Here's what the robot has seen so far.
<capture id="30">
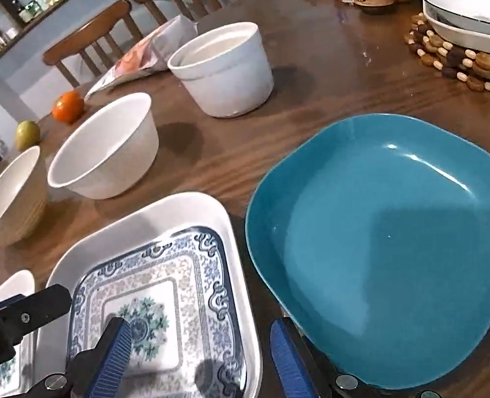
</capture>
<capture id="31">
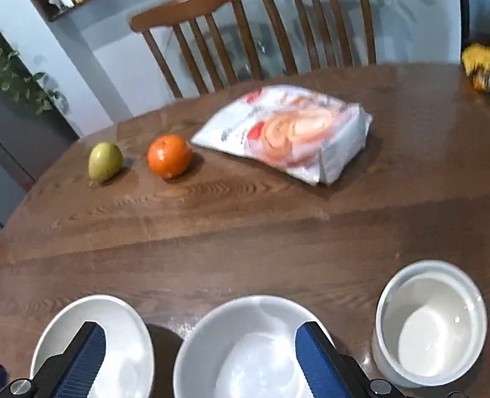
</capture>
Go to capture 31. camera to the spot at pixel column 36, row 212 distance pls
473 millimetres.
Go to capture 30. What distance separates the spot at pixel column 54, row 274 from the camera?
Its depth is about 180 millimetres.
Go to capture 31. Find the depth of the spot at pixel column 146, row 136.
It's 510 millimetres away.
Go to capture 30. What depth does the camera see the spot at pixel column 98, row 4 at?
Maybe 1043 millimetres.
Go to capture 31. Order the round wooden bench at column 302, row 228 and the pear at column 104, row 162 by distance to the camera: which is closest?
It's the round wooden bench.
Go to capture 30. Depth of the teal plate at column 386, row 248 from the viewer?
About 133 millimetres from the camera.
